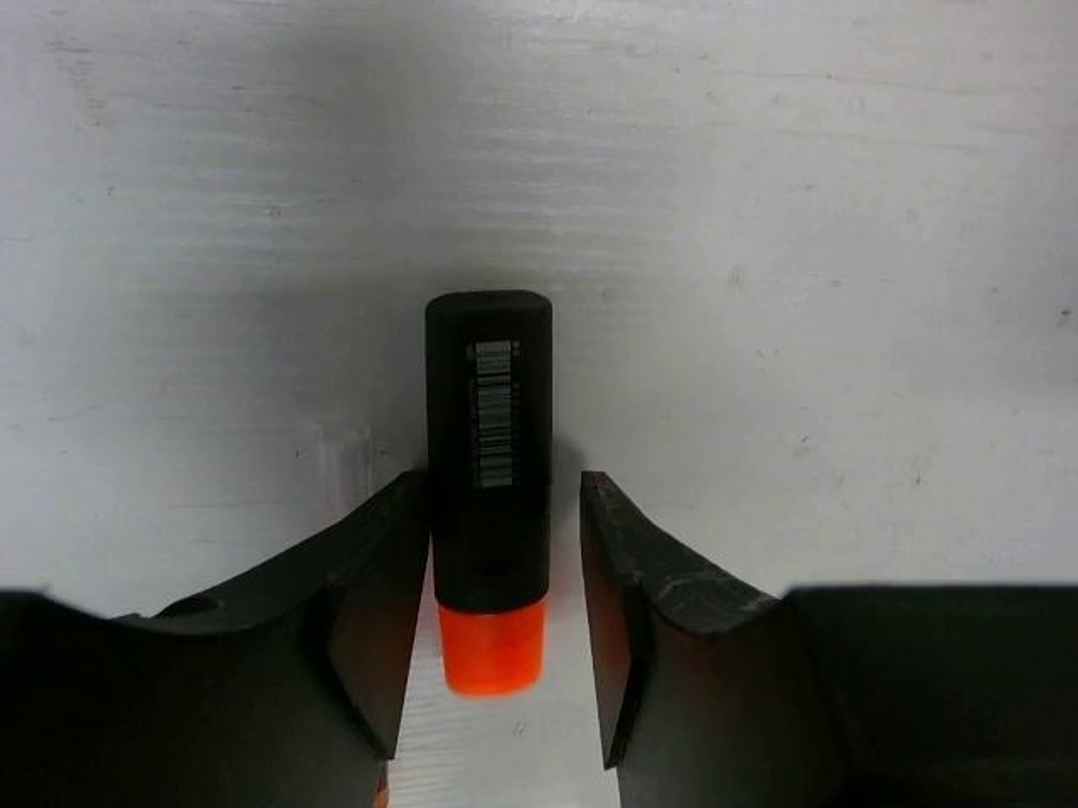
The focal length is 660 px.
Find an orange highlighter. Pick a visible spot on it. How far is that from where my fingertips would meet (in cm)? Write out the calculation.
Where the fingertips would meet: pixel (502, 485), depth ≈ 14.9 cm
Orange highlighter: pixel (489, 337), depth ≈ 12.2 cm
Forward = object depth - fingertip depth = 12.2 - 14.9 = -2.7 cm
Right of the fingertips ≈ -0.1 cm
Down from the fingertips ≈ -3.0 cm
Distance = sqrt(forward^2 + right^2 + down^2) = sqrt((-2.7)^2 + (-0.1)^2 + (-3.0)^2) = 4.0 cm
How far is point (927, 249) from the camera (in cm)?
14.2
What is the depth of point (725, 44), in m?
0.11
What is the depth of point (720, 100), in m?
0.12
